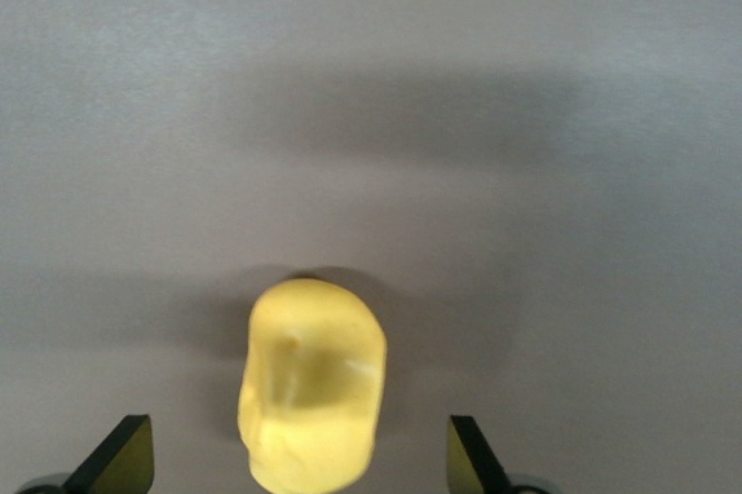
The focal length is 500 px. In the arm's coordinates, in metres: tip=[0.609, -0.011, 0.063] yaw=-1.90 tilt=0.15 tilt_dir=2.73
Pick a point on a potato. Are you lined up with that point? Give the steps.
Potato: at (313, 384)
Where the gripper would land: (302, 437)
Gap right in the image ≈ 0.005 m
Gap up in the image ≈ 0.020 m
Image right, in the arm's axes = (cos(yaw), sin(yaw)) = (cos(-1.90), sin(-1.90)) = (-0.323, -0.946)
Image up, in the arm's axes = (-sin(yaw), cos(yaw)) = (0.946, -0.323)
Move = gap right × image right + gap up × image up = 0.005 × (-0.323, -0.946) + 0.020 × (0.946, -0.323) = (0.017, -0.011) m
Goal = tip + move = (0.609, -0.011) + (0.017, -0.011) = (0.626, -0.022) m
Distance to move = √(0.017² + (-0.011)²) = 0.02025 m
Lined up (within 0.02 m)? 0.02025 ≥ 0.02, so no
